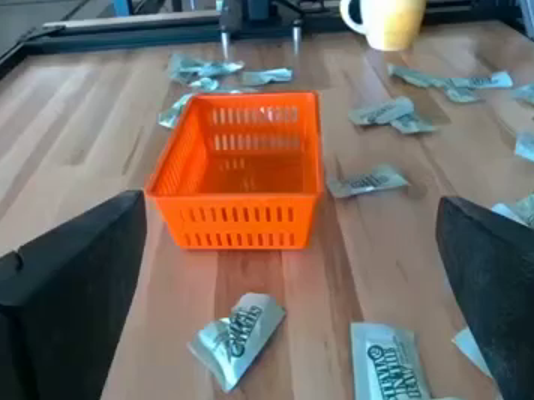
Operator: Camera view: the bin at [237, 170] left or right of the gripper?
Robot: left
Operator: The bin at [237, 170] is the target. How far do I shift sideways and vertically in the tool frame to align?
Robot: It's 2.7cm to the left and 12.0cm down in the gripper's frame.
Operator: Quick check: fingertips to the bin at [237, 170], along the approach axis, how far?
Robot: About 29.9cm, forward only.
